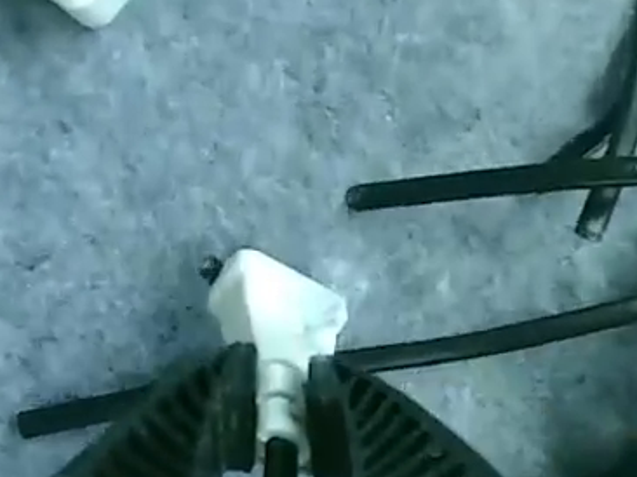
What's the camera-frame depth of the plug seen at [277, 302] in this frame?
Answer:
139 mm
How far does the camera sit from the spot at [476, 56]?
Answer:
161 mm
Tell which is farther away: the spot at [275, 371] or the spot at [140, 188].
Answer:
the spot at [140, 188]
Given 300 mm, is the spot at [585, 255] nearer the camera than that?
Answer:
yes
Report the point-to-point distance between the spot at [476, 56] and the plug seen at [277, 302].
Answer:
67 mm
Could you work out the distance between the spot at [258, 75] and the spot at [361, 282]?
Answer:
47 mm
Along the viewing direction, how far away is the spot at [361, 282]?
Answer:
162 mm
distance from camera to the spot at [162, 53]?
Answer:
155 mm
